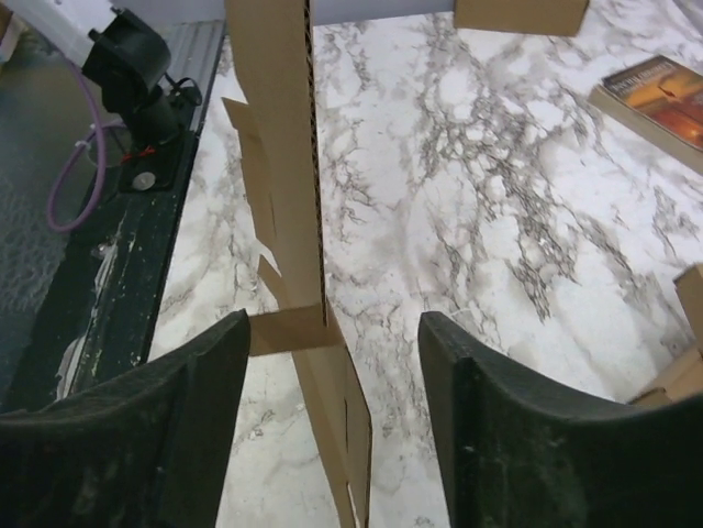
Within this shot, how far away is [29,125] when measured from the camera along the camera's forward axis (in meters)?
0.632

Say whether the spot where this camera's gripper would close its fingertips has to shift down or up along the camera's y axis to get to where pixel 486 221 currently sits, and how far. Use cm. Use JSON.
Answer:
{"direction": "up", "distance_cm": 6.6}

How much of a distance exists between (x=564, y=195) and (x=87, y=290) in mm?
528

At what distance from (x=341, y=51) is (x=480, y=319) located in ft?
1.562

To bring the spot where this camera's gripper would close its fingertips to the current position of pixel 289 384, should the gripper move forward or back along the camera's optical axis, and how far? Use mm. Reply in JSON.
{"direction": "forward", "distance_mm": 240}

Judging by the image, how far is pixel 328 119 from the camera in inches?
22.67

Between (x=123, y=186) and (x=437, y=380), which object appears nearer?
(x=437, y=380)

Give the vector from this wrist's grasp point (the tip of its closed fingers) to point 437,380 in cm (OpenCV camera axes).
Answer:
(3.2, 1.6, -2.1)

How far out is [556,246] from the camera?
1.439 feet

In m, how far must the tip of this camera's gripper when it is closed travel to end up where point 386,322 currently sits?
0.267

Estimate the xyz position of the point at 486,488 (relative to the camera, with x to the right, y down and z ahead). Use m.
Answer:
(0.026, 0.044, 0.084)

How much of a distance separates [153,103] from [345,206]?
0.272m

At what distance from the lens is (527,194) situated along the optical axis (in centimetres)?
47.8

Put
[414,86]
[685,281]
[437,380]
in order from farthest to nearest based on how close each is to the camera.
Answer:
[414,86], [685,281], [437,380]

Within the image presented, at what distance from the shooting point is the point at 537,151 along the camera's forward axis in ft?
1.675

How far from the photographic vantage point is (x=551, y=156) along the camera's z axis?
0.504 m

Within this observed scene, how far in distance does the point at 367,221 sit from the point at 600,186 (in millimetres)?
260

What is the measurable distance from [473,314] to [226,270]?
0.258 m

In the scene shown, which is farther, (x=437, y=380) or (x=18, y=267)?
(x=18, y=267)

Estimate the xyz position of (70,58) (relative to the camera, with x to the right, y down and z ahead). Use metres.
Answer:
(-0.304, -0.222, 0.459)

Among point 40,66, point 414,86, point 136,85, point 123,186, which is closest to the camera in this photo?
point 136,85

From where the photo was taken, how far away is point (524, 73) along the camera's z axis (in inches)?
23.26

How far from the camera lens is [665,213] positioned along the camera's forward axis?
44.8 centimetres

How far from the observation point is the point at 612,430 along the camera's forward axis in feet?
0.145

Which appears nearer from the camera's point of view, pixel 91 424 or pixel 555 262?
pixel 91 424

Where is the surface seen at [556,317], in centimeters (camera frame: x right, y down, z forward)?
(18.8, 4.7, 39.8)

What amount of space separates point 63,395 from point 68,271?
146 mm
